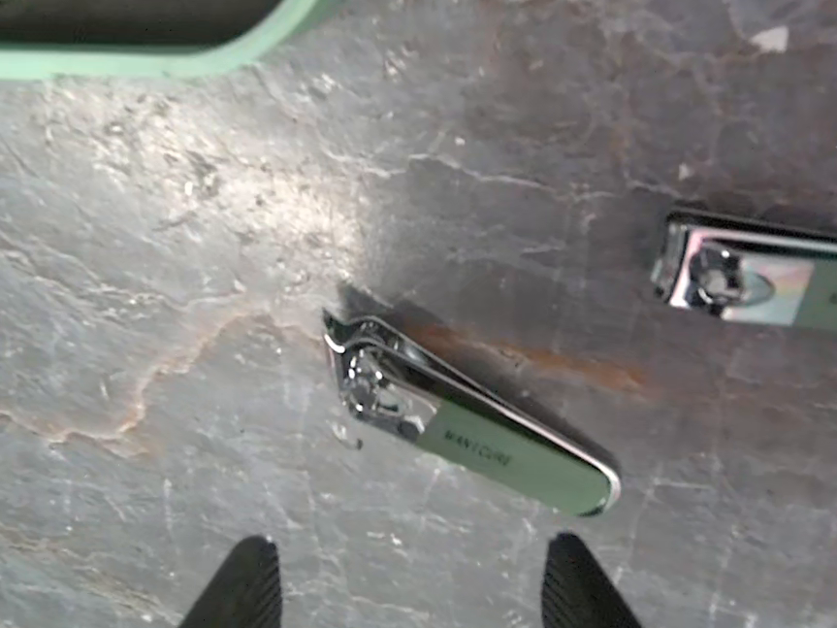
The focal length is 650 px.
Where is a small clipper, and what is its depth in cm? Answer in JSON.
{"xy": [405, 392], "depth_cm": 11.9}
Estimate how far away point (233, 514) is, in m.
0.14
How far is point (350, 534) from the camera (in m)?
0.13
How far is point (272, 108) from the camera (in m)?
0.11
